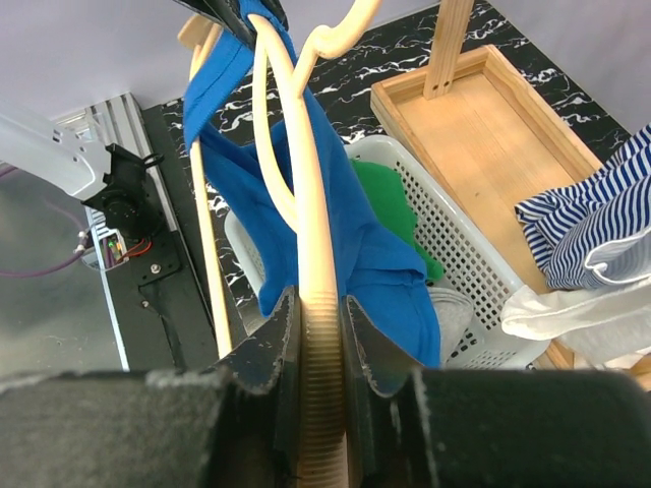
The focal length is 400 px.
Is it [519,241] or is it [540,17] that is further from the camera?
[540,17]

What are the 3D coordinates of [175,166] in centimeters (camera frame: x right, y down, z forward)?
(-26.7, -14.2, 68.8)

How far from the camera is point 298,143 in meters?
0.148

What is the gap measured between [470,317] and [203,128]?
1.309 ft

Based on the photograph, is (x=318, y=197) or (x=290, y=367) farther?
(x=318, y=197)

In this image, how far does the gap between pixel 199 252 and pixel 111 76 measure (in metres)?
0.400

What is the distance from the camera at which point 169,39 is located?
71.6 cm

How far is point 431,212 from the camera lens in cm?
53.3

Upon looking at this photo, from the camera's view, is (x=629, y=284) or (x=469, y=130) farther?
(x=469, y=130)

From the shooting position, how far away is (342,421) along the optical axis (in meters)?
0.109

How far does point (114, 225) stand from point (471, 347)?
50.9cm

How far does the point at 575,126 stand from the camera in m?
0.675

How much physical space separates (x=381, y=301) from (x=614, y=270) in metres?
0.221

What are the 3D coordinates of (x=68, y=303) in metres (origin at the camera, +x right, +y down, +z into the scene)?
(-0.387, 0.082, 0.585)

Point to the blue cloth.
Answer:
(356, 234)

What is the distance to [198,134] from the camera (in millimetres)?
273

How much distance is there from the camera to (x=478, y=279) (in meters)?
0.504

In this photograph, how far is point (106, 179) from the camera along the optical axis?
491 millimetres

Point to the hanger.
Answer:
[305,202]
